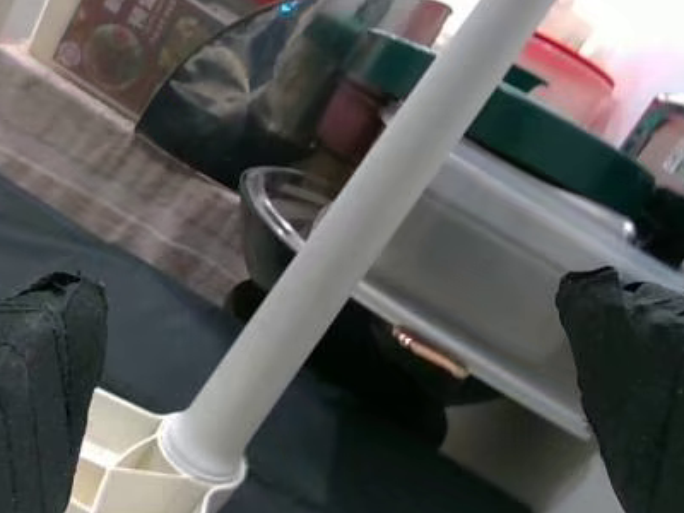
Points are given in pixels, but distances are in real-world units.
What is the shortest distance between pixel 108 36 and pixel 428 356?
25.47 inches

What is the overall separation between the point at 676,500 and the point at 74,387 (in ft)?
0.24

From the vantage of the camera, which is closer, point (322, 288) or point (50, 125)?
point (322, 288)

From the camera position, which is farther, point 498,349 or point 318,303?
point 498,349

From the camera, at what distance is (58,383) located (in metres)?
0.08

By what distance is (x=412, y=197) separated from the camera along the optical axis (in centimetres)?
37.2

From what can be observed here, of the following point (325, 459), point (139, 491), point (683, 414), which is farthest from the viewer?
point (325, 459)

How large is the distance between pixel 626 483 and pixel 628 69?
110.1 centimetres

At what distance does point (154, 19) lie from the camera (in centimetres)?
88.0

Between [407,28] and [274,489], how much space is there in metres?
0.69

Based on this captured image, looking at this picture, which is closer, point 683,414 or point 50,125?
point 683,414

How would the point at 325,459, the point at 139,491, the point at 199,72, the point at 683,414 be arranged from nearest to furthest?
the point at 683,414
the point at 139,491
the point at 325,459
the point at 199,72

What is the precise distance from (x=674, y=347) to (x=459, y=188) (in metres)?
0.44

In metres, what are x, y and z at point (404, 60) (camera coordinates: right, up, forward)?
(0.055, 0.176, 0.621)

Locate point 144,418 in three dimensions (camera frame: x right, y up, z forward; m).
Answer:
(-0.104, -0.085, 0.359)

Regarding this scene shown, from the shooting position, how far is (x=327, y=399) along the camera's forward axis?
54.8cm

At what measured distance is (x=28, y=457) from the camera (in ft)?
0.24

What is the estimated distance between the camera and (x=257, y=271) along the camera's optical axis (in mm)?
626

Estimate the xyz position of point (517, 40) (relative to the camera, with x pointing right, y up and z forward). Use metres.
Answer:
(0.092, 0.115, 0.372)

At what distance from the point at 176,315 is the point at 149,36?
51.0cm

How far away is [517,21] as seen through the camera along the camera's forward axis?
1.206 ft

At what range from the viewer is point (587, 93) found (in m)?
1.02

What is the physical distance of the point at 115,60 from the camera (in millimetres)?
900
